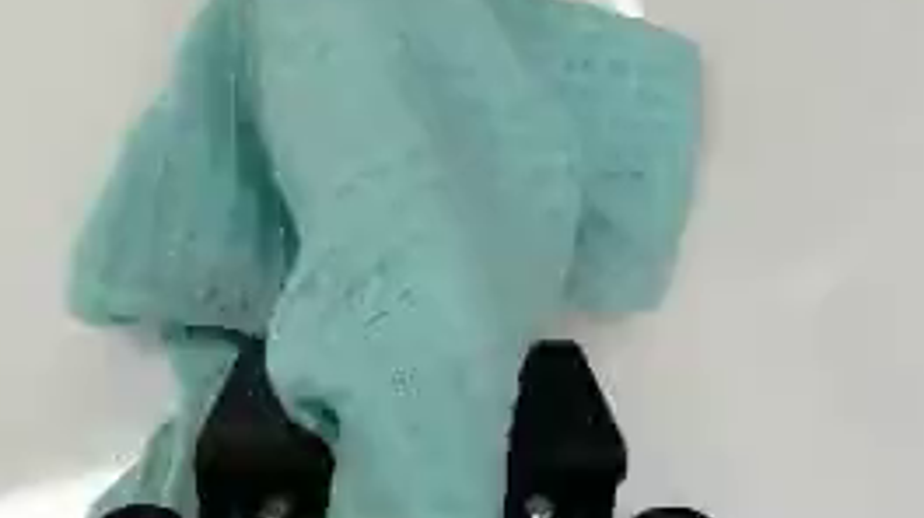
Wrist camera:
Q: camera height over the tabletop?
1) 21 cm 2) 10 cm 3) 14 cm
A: 1)
